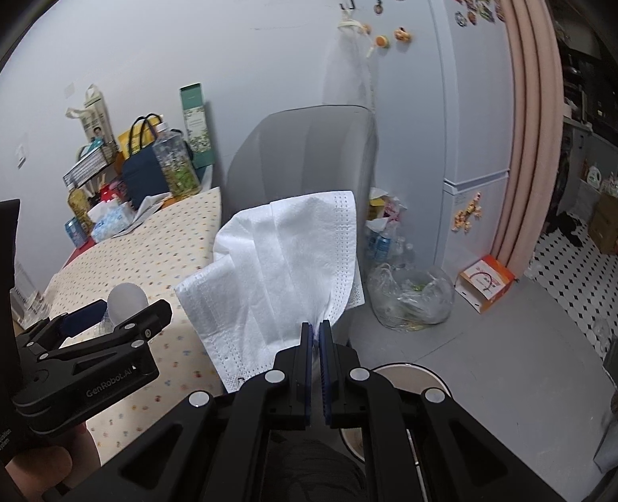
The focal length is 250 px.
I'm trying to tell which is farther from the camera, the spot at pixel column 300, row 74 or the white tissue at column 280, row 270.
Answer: spot at pixel column 300, row 74
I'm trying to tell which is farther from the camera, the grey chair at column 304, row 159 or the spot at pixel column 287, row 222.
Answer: grey chair at column 304, row 159
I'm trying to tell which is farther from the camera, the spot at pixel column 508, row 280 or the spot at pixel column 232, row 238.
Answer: spot at pixel column 508, row 280
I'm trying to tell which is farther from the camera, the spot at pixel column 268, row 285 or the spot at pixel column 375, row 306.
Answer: spot at pixel column 375, row 306
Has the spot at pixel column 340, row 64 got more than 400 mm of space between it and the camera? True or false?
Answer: True
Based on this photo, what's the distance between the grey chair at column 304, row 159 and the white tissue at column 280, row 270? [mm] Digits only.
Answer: 487
